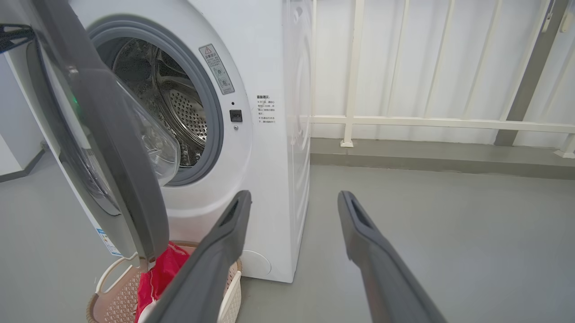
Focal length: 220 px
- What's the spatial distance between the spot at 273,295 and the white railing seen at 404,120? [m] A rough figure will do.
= 1.10
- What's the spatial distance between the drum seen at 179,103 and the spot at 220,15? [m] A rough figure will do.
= 0.56
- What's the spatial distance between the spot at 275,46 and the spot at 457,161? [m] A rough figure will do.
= 1.19
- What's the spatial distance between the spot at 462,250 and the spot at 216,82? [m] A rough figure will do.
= 0.85
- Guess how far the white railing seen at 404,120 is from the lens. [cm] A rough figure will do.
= 118
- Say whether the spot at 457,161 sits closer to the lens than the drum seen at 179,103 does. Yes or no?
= No
